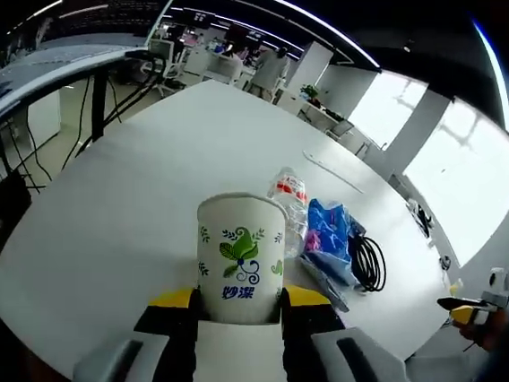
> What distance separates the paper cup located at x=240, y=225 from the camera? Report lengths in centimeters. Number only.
10.9
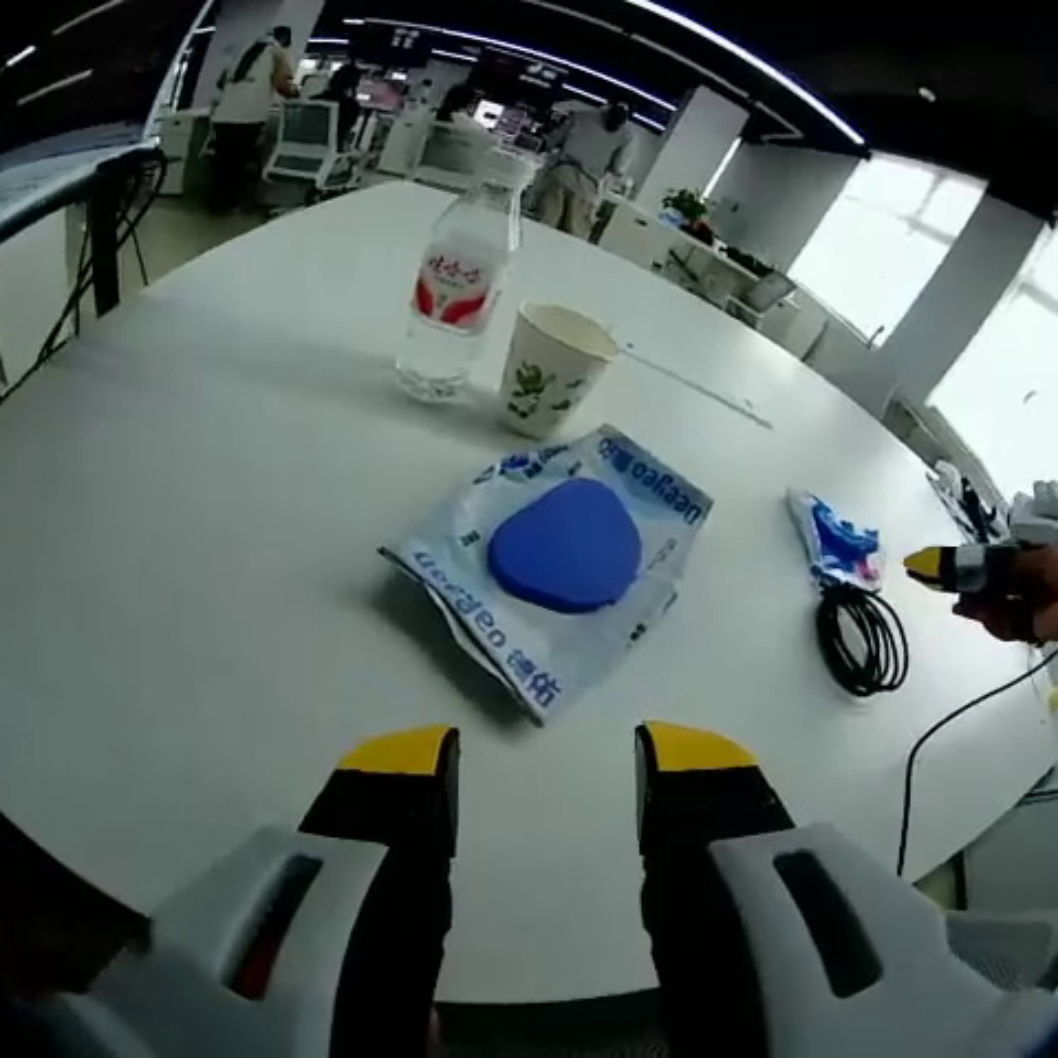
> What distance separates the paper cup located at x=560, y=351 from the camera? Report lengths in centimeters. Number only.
27.0
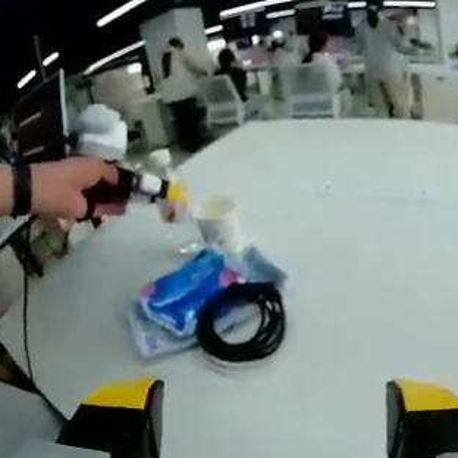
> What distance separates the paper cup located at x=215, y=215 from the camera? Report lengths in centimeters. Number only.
48.7
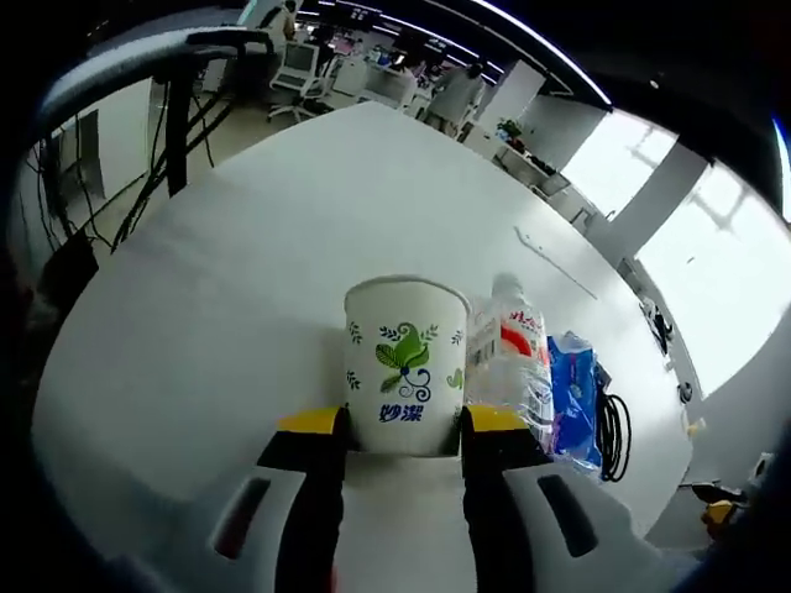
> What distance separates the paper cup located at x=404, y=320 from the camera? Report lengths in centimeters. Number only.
10.8
